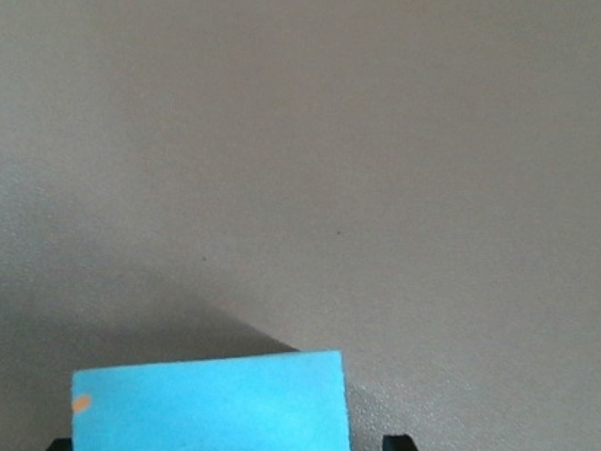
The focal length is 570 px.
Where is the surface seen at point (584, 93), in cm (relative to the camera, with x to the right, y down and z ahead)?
(11.1, -5.1, 22.7)

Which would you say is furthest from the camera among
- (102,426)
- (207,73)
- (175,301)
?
(207,73)

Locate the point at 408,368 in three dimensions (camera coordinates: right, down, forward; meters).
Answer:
(0.036, 0.049, 0.191)

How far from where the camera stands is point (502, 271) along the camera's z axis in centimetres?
20.4

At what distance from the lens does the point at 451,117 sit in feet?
0.709

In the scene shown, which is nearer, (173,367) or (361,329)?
(173,367)

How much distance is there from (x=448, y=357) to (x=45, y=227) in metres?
0.144

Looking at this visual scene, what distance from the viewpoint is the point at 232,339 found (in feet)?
0.607

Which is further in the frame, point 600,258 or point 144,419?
point 600,258

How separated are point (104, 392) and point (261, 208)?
9.1 cm

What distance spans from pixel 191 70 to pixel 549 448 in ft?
0.597

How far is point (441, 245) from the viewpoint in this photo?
203mm

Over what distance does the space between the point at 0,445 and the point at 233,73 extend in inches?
5.81

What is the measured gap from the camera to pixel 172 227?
0.191 m

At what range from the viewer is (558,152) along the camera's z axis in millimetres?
219

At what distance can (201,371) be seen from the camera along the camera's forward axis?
0.416ft

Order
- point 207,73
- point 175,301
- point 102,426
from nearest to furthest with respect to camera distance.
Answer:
1. point 102,426
2. point 175,301
3. point 207,73

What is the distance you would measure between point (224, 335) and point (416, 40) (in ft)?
0.440

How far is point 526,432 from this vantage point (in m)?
0.192

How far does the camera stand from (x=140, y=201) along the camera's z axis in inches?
7.54

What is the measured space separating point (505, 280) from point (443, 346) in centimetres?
3.4

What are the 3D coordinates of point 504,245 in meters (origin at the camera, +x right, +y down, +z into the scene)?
(0.073, 0.007, 0.207)

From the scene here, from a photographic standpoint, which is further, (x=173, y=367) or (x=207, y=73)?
(x=207, y=73)
